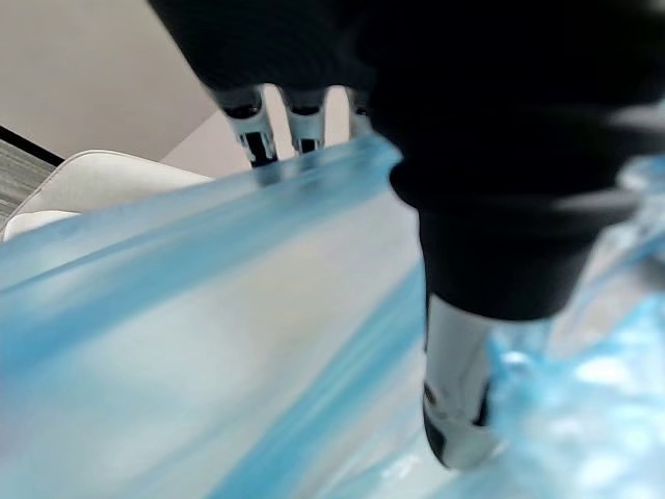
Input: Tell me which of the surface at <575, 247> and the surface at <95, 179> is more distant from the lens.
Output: The surface at <95, 179>.
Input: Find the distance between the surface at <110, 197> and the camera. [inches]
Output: 22.0 inches.
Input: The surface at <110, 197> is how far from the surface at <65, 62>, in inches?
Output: 37.0 inches.
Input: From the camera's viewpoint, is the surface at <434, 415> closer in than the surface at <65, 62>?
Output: Yes.
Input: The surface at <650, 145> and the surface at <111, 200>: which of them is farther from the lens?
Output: The surface at <111, 200>.
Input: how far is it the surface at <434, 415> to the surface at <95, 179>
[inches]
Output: 25.9 inches.
